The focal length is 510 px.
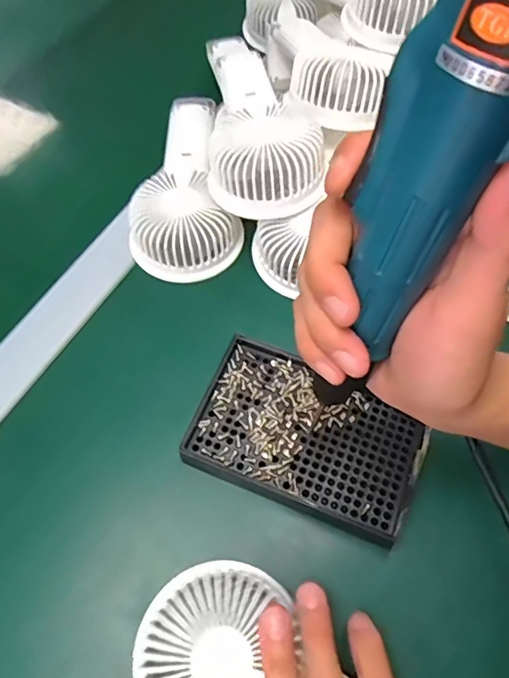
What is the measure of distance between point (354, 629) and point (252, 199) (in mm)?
268

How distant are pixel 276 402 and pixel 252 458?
0.039 m

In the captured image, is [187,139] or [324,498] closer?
[324,498]

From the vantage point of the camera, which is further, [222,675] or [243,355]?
[243,355]

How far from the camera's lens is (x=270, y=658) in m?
0.227

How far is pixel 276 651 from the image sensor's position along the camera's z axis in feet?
0.746

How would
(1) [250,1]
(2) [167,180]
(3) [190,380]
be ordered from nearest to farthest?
(2) [167,180]
(1) [250,1]
(3) [190,380]

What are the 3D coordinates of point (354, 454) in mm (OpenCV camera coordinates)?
(62, 71, 312)

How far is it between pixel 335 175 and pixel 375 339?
0.070m

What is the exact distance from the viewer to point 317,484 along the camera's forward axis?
0.303 m

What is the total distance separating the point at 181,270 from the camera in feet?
1.259

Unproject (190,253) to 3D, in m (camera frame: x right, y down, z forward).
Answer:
(-0.048, -0.064, 0.379)

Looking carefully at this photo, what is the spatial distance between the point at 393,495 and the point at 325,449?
4.7 centimetres

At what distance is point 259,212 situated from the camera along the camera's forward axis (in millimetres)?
356

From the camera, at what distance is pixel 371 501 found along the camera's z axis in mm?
299

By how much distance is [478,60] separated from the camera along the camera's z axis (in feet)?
0.440

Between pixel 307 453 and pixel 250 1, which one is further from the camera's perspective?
pixel 250 1

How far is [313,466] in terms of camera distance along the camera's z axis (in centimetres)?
30.9

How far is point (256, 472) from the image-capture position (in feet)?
1.002

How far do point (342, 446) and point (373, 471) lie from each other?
0.92 inches

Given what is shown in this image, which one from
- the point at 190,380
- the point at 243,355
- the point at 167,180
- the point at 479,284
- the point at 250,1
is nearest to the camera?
the point at 479,284

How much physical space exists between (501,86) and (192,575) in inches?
10.48

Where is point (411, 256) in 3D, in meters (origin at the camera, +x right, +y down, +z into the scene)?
(0.057, -0.030, 0.183)
